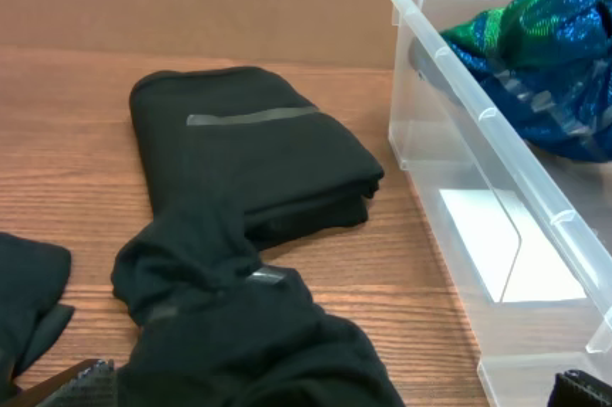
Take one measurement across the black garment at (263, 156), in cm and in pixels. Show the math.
Real span ≈ 17.0 cm
Endpoints: (144, 163), (366, 151)
Apparent span = √((366 - 144)² + (163 - 151)²) = 222 px
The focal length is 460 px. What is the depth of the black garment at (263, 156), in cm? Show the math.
Distance from the camera = focal length · real span / apparent span = 460 · 17.0 / 222 = 35.2 cm
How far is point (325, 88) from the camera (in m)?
0.54
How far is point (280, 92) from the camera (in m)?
0.43
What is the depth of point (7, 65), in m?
0.50
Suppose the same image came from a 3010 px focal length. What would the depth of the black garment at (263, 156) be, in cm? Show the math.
Distance from the camera = focal length · real span / apparent span = 3010 · 17.0 / 222 = 230.5 cm
